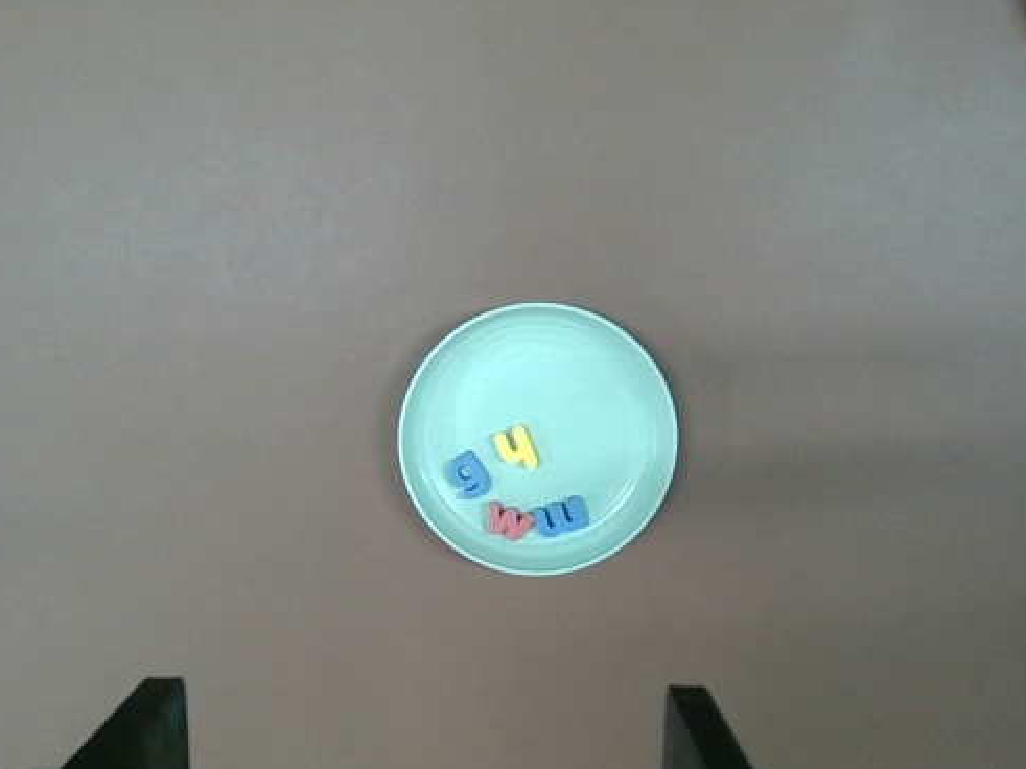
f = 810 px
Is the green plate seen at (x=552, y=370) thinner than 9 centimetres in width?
No.
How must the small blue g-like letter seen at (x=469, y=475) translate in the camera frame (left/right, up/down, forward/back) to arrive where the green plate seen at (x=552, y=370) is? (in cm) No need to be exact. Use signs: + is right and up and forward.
6, 8, -1
